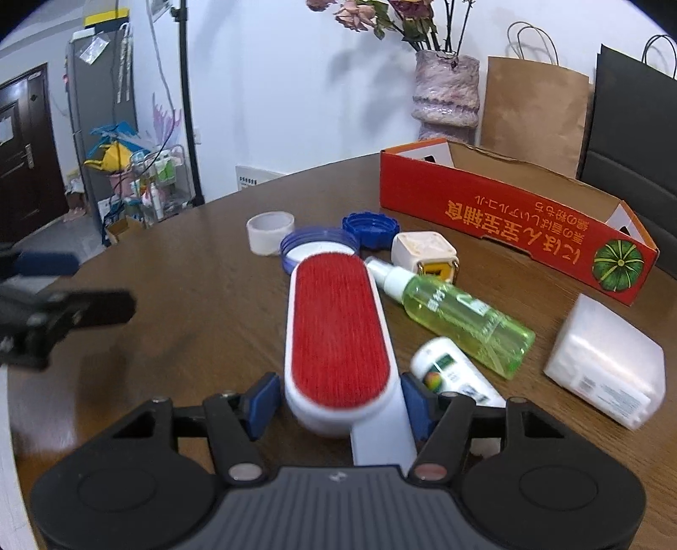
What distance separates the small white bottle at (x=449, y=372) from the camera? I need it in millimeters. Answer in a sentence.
It's 140 millimeters away.

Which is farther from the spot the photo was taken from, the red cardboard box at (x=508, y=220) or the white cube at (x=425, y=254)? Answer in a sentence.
I think the red cardboard box.

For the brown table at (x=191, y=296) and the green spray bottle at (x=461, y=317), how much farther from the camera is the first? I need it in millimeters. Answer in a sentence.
The gap is 59 millimeters.

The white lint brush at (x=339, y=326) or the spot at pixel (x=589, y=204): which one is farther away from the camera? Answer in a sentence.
The spot at pixel (x=589, y=204) is further away.

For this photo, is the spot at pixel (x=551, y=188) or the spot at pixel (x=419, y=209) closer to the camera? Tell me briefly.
The spot at pixel (x=419, y=209).

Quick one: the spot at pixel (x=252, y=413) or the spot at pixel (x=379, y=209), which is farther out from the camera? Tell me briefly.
Farther: the spot at pixel (x=379, y=209)

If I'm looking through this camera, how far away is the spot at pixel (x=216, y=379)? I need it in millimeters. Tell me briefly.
Depth: 171 millimeters.

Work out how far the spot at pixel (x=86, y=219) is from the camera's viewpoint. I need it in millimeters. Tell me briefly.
Approximately 2185 millimeters.

